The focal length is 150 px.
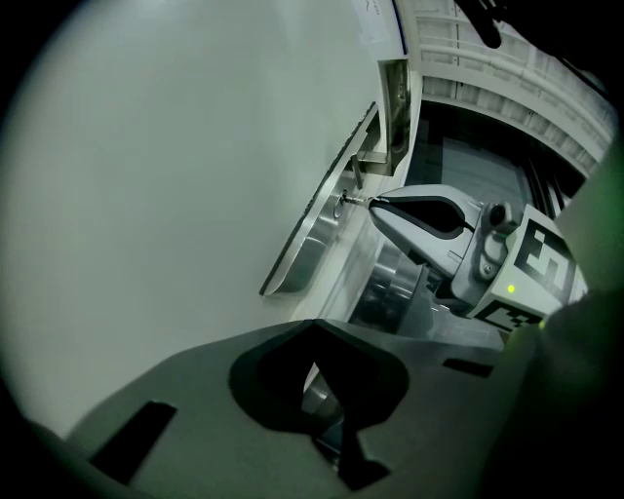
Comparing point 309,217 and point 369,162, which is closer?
point 309,217

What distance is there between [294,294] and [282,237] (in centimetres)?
7.3

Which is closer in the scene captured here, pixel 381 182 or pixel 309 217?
pixel 309 217

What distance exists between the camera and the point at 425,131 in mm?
630

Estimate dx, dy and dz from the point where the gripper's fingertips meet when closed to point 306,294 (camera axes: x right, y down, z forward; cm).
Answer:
(-1.6, 1.1, 8.6)

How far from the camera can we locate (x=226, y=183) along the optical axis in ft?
0.250

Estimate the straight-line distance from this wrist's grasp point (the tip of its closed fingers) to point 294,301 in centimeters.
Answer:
8.4

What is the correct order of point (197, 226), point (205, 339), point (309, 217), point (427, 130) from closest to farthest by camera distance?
point (197, 226) → point (205, 339) → point (309, 217) → point (427, 130)

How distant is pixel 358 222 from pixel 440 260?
131 mm

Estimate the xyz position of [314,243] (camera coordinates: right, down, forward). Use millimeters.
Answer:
(2, -5, 158)

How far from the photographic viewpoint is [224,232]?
8.6cm

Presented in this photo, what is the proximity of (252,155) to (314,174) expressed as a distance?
2.82 inches

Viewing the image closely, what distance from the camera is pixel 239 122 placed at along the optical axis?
0.065 m

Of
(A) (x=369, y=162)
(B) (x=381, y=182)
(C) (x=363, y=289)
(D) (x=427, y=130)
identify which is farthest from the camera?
(D) (x=427, y=130)

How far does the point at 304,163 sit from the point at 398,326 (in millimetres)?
606

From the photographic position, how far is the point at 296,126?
9.8cm

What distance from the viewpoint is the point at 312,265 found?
0.564 feet

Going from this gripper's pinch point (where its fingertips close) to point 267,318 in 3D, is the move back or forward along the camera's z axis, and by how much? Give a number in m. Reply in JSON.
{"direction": "forward", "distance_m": 0.041}

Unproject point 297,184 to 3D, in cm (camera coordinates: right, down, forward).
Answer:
(-1.3, -5.7, 12.6)

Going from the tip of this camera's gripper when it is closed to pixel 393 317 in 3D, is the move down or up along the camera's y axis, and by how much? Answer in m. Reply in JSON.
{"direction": "down", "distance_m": 0.204}

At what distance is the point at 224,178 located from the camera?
74mm

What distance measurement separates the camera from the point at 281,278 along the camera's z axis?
0.440 ft

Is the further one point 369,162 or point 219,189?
point 369,162

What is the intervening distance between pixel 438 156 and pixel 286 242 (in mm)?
989

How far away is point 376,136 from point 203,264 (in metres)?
0.283

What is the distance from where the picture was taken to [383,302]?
0.487m

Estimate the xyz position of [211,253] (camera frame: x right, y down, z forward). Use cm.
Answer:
(-6.4, 0.4, 8.2)
